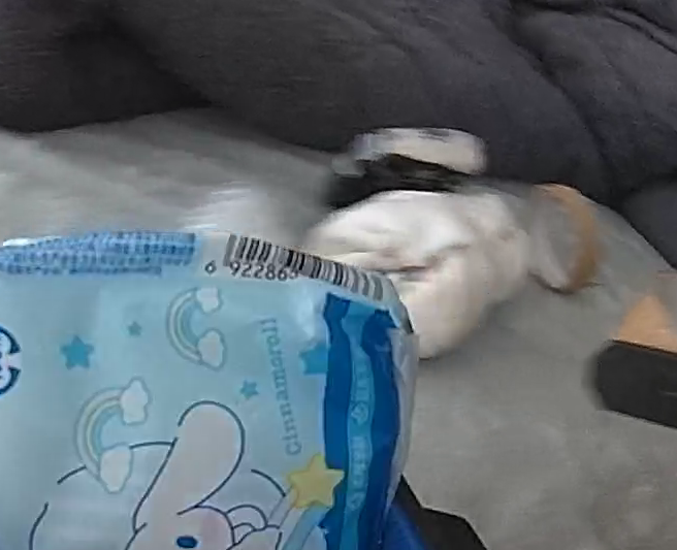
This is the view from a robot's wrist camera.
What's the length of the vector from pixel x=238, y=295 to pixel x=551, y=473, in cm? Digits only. 16.7
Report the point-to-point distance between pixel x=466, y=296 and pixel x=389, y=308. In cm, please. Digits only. 13.7
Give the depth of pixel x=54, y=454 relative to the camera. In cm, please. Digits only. 7.8
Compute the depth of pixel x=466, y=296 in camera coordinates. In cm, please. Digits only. 22.6
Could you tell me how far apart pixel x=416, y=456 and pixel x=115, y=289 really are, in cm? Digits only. 13.8
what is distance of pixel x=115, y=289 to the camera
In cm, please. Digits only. 8.2
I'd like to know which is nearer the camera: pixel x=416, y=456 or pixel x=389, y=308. pixel x=389, y=308
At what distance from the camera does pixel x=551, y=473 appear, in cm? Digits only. 21.1
